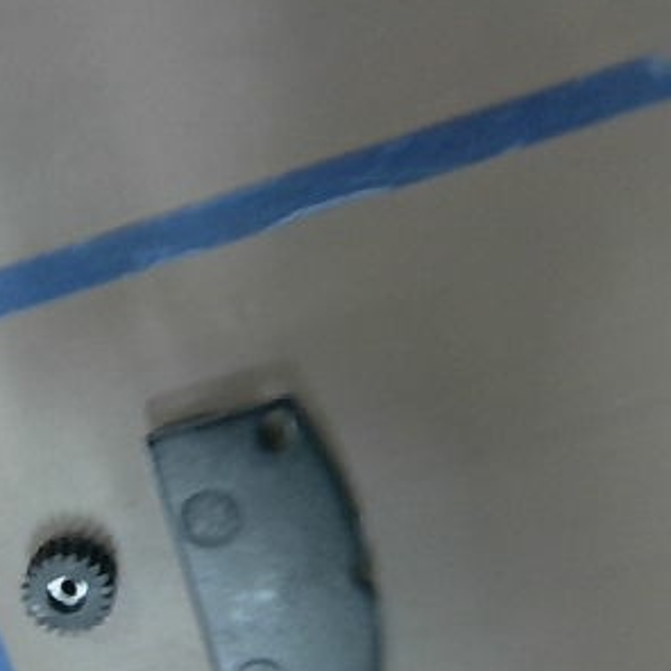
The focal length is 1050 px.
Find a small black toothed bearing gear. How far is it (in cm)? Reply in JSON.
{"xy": [71, 581], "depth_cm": 24.7}
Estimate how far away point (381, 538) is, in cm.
24.9
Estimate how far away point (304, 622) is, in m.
0.25
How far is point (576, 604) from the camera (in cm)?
25.5
